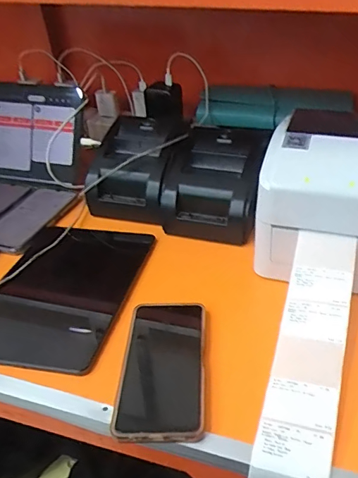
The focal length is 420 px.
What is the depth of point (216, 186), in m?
0.57
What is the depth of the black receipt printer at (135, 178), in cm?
66.0
